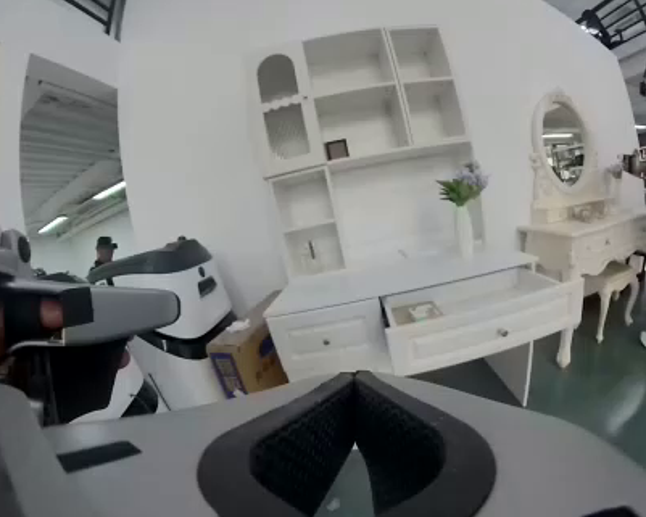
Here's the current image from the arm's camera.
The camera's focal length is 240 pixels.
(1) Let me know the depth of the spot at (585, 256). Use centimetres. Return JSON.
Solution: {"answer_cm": 78.6}
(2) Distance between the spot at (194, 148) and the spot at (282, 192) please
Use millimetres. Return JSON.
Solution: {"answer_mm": 670}
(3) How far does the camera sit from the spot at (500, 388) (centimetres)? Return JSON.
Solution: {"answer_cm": 97.7}
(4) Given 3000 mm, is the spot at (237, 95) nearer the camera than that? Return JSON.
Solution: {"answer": true}
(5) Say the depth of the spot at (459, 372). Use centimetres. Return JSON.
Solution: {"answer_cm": 120.4}
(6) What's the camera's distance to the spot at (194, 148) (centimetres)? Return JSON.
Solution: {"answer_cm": 135.0}
